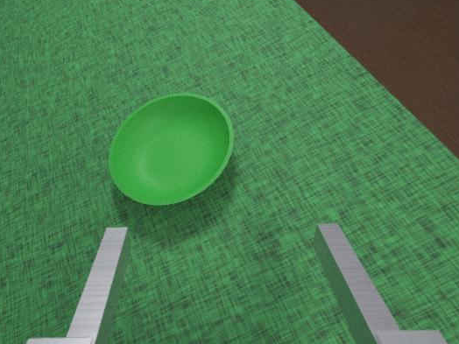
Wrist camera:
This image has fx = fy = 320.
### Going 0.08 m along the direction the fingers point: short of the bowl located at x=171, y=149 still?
yes

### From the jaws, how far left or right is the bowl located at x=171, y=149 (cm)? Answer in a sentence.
The arm's lateral step to align the jaws with the bowl located at x=171, y=149 is 3.3 cm left.

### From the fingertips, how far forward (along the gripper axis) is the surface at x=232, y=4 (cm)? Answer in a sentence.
Along the tool axis, the surface at x=232, y=4 sits beyond the tool tip by 26.4 cm.

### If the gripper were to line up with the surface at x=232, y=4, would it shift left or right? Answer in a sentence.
Relative to my fingers, the surface at x=232, y=4 is on my right.

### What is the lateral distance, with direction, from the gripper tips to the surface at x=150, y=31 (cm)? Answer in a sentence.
The off-center distance of the surface at x=150, y=31 from the gripper centerline is 6.2 cm left.

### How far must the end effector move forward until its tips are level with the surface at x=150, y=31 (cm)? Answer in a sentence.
Along where the gripper points, the separation between its tips and the surface at x=150, y=31 is 26.5 cm.

